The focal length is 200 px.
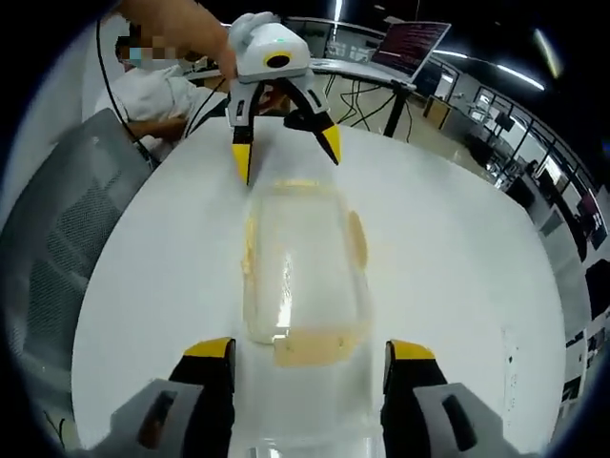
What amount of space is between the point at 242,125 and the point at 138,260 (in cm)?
19.4

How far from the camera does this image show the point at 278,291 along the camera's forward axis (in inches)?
6.93

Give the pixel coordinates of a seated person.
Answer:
(162, 91)

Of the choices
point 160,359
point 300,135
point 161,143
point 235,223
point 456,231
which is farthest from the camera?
point 161,143

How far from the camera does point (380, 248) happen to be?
8.56 inches

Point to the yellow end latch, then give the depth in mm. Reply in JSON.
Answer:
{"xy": [310, 348], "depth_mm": 148}

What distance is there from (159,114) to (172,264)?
0.73 metres

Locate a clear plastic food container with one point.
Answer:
(300, 267)

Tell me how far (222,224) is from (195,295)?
84 millimetres

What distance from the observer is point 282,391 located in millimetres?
128

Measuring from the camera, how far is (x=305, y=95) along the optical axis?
0.19 meters

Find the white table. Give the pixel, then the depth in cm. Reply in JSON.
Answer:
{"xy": [457, 248], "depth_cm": 23.7}

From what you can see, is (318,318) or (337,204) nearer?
(318,318)

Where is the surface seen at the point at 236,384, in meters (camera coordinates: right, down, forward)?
(-0.055, 0.112, 0.126)

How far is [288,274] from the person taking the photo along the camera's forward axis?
0.19 meters

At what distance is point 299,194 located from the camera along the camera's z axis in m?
0.25

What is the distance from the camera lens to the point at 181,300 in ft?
0.52

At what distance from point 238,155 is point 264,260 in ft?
0.40

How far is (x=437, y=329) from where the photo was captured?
0.17 m

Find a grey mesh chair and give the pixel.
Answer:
(57,239)

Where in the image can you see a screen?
(410,43)

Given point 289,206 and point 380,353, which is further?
point 289,206

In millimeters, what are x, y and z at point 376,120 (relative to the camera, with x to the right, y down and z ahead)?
(979, -1730, 2304)
